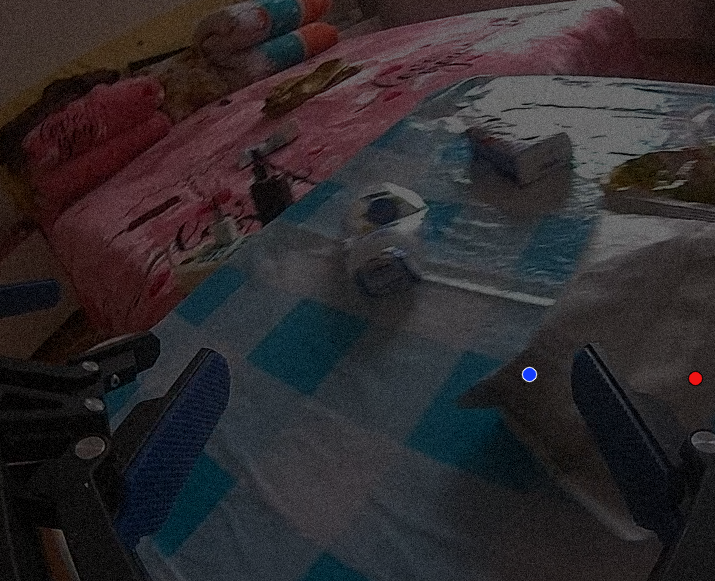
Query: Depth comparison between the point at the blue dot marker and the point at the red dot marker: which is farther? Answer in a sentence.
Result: Between the point at the blue dot marker and the point at the red dot marker, the more distant from the lens is the point at the blue dot marker.
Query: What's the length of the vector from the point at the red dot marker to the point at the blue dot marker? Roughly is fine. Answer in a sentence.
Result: As the crow flies, the point at the red dot marker to the point at the blue dot marker is 6 centimeters.
